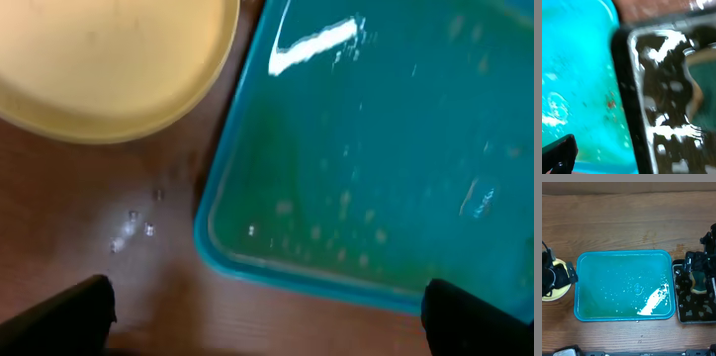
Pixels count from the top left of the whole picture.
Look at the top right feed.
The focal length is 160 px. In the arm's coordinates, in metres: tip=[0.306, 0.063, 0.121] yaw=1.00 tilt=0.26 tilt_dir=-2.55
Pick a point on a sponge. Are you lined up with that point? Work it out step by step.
Sponge: pixel (714, 91)
Where the gripper would land: (674, 82)
Gap right in the picture ~ 0.047 m
Gap up in the picture ~ 0.002 m
Picture right, in the arm's axes = (cos(yaw), sin(yaw)) = (cos(1.00), sin(1.00)) = (0.540, 0.841)
Picture up, in the arm's axes = (-sin(yaw), cos(yaw)) = (-0.841, 0.540)
Move = gap right * picture right + gap up * picture up = 0.047 * (0.540, 0.841) + 0.002 * (-0.841, 0.540) = (0.024, 0.041) m
Goal = tip + move = (0.306, 0.063) + (0.024, 0.041) = (0.330, 0.104) m
Distance to move = sqrt(0.024**2 + 0.041**2) = 0.048 m
Lined up (within 0.02 m)? 0.048 >= 0.02, so no
